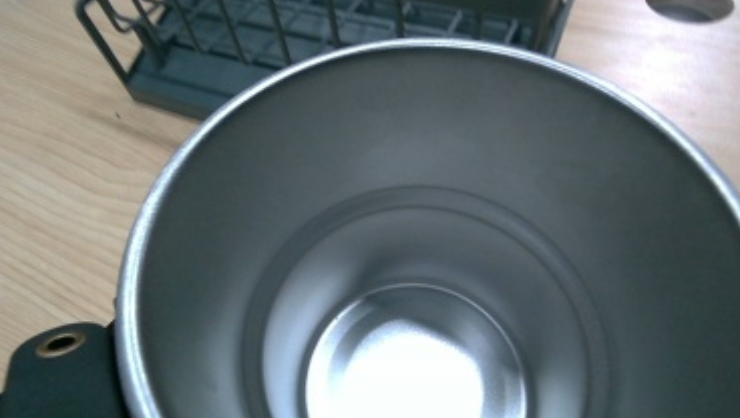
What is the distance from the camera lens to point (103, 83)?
28.6 cm

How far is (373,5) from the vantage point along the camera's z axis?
0.792 feet

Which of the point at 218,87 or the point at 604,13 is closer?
the point at 218,87

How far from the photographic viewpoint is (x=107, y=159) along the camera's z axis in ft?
0.808

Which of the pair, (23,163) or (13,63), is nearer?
(23,163)

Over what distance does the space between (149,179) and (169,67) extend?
0.234 ft

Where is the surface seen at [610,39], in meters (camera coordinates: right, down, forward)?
(0.144, -0.102, 0.259)

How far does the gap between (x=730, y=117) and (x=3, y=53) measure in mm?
466

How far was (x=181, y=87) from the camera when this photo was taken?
251mm

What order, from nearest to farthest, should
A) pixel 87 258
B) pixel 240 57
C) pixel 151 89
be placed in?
1. pixel 87 258
2. pixel 240 57
3. pixel 151 89

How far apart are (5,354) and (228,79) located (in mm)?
164

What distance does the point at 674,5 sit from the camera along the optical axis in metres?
0.286

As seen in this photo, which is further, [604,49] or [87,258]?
[604,49]

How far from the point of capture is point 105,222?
0.725ft

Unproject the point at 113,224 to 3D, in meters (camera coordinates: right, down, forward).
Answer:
(-0.129, 0.008, 0.220)

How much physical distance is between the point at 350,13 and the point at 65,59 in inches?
8.50

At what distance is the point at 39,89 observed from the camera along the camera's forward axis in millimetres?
290

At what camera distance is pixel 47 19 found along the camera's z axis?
34.2cm

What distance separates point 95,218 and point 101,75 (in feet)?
0.404

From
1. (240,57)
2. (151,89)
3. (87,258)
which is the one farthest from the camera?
(151,89)

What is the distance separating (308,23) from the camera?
9.44 inches

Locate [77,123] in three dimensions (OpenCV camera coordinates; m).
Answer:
(-0.178, -0.052, 0.267)

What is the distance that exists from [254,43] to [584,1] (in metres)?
0.213
